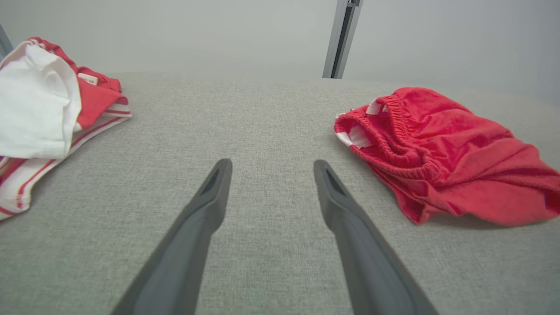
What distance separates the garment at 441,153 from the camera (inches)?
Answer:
approx. 6.9 inches
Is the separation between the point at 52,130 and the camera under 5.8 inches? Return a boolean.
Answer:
false
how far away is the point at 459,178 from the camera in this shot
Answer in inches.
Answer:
approx. 6.4 inches
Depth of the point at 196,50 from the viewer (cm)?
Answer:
approx. 64.6 centimetres
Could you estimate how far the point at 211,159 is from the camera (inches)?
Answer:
approx. 8.2 inches
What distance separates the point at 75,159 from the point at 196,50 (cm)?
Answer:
approx. 54.9 centimetres
